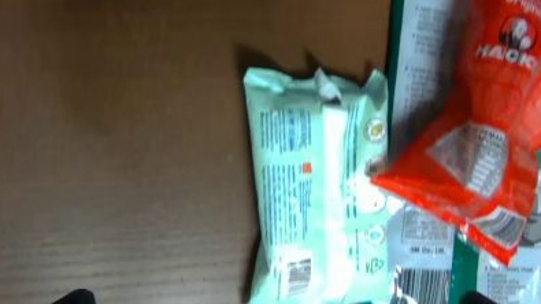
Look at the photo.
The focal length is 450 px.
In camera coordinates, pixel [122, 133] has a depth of 222 mm.
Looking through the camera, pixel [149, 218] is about 229 mm away.
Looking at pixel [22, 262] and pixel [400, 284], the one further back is pixel [400, 284].
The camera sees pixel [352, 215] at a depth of 235 mm.
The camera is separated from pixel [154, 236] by 231 mm.
